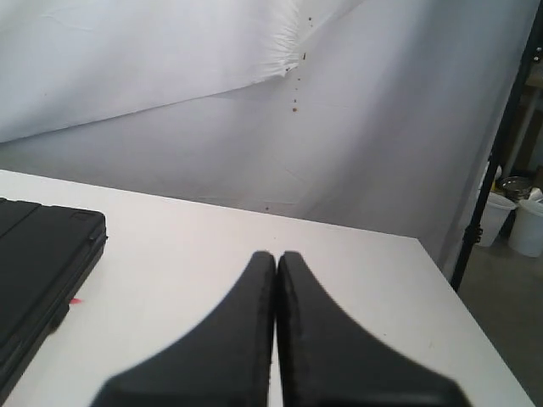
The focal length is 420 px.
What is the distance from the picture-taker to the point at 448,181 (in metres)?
1.029

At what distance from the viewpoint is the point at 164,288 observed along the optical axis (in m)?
0.479

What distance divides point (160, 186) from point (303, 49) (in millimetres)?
456

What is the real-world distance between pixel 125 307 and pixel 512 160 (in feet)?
11.125

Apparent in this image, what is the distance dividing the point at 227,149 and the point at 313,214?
0.872 feet

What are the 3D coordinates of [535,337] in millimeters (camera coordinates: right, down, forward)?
(1122, 641, 1786)

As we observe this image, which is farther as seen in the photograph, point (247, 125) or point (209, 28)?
point (247, 125)

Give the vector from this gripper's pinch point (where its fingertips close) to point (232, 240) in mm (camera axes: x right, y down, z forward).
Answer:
(-59, 45, 495)

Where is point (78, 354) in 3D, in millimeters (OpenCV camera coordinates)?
(-169, 147, 370)

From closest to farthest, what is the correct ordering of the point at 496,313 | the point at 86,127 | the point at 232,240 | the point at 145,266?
the point at 145,266 → the point at 232,240 → the point at 86,127 → the point at 496,313

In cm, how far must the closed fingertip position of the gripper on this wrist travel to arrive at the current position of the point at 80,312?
36.6

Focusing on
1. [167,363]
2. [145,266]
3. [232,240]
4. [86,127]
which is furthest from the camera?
[86,127]

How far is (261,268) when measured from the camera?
0.103 metres

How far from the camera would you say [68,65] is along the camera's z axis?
0.893m

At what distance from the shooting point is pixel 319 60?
91.9 cm

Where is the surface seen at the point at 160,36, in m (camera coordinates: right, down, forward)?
(-0.231, -0.315, 0.883)

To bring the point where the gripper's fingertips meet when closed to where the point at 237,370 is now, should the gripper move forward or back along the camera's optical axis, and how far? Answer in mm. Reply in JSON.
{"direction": "back", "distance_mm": 61}

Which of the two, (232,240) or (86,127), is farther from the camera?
(86,127)

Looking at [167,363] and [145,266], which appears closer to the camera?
[167,363]

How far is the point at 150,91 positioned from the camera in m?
0.921

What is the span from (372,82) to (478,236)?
450 mm

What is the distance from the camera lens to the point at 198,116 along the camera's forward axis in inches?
37.28

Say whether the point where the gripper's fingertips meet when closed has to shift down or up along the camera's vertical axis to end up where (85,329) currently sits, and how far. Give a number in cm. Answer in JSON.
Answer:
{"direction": "down", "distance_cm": 10.2}

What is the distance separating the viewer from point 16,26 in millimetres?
861

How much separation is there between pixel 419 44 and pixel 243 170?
47.9 cm

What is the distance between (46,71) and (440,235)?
1.008 metres

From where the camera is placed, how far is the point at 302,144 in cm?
97.9
